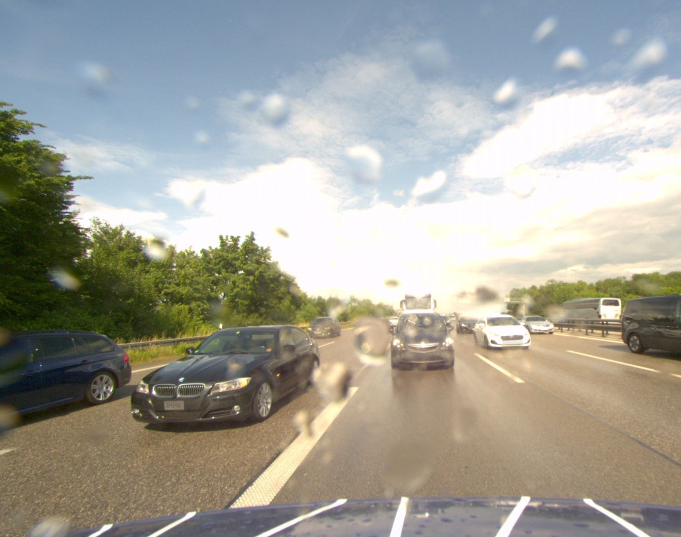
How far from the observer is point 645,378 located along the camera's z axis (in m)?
7.00

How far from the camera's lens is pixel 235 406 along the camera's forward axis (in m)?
4.85

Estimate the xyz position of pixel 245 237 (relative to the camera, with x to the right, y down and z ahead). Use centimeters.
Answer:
(-762, -240, 3339)

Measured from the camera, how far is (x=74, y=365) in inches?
278

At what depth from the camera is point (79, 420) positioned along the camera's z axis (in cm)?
686

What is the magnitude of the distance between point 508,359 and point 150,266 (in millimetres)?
24582

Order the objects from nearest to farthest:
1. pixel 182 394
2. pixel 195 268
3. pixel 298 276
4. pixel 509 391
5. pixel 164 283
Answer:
pixel 182 394 → pixel 509 391 → pixel 164 283 → pixel 195 268 → pixel 298 276

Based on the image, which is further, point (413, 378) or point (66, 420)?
point (413, 378)

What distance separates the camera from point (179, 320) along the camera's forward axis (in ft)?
78.0

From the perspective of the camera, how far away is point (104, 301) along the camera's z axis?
19.6 meters

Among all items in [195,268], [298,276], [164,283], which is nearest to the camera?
[164,283]

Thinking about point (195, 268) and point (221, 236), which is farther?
point (221, 236)

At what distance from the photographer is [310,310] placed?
1948 inches

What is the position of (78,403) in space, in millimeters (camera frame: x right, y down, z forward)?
(-4440, 2415, 6885)

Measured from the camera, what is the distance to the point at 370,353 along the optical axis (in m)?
15.1

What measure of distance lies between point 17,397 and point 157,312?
19.1 meters

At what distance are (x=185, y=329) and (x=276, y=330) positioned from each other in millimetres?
6988

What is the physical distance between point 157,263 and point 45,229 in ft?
40.2

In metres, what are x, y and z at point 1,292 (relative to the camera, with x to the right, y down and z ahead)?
(-11.21, 1.01, 14.50)

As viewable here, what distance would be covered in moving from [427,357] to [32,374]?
7.83 metres

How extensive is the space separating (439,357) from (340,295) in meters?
59.1

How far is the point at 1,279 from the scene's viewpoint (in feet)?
48.6

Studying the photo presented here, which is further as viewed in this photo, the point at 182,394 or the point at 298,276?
the point at 298,276
